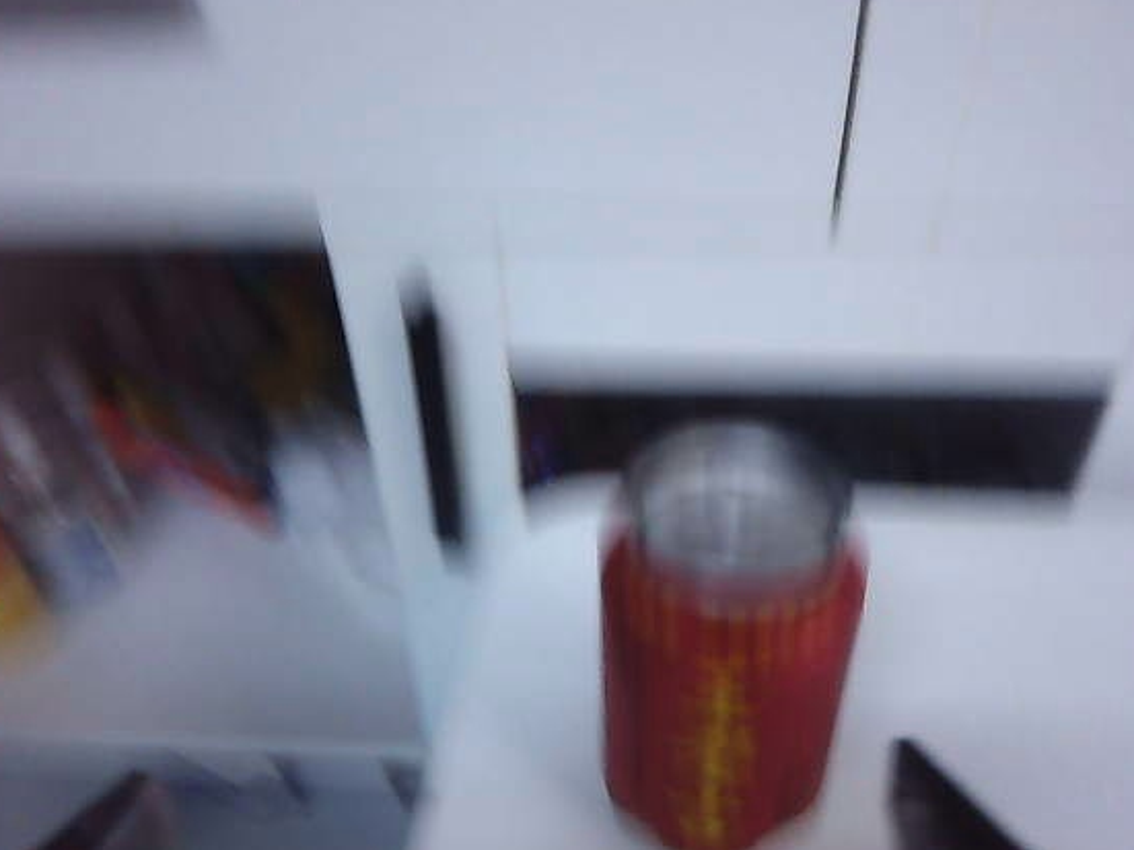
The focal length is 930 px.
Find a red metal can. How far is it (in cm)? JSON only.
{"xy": [731, 571], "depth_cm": 20.9}
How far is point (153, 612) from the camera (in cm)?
69.9
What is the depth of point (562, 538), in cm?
36.8
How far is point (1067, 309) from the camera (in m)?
0.382
